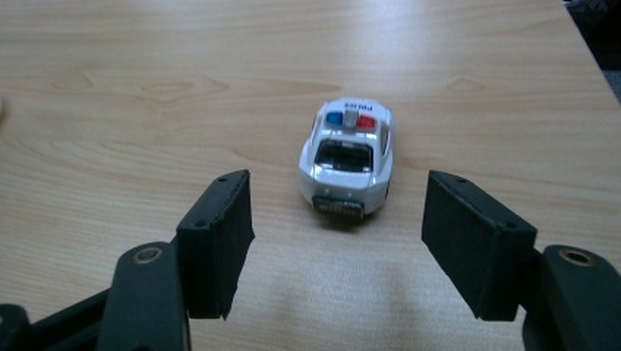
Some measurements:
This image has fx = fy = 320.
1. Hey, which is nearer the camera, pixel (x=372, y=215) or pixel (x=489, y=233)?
pixel (x=489, y=233)
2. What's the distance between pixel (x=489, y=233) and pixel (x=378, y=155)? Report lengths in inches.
2.6 in
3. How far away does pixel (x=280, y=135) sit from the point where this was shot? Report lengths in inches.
7.1 in
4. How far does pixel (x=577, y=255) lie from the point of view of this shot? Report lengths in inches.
2.6 in
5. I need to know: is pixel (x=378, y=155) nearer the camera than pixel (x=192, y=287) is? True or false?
false
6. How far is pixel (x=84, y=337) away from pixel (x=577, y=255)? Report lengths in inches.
4.0 in
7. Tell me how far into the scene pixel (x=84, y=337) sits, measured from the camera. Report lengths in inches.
2.4 in
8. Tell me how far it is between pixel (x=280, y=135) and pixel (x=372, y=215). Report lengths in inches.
2.7 in
